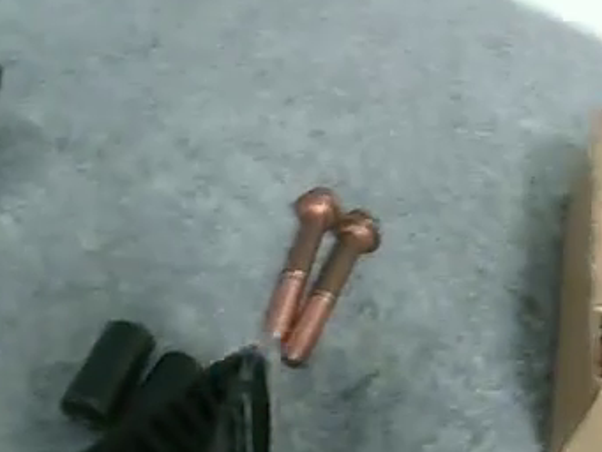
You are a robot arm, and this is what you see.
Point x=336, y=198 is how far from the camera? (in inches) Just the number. 13.1
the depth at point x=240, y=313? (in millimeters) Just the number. 297
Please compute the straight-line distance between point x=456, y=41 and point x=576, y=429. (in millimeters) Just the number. 271
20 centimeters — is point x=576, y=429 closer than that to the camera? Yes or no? no
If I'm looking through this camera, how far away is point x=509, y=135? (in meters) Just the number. 0.398
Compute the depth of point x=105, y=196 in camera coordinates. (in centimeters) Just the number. 33.1
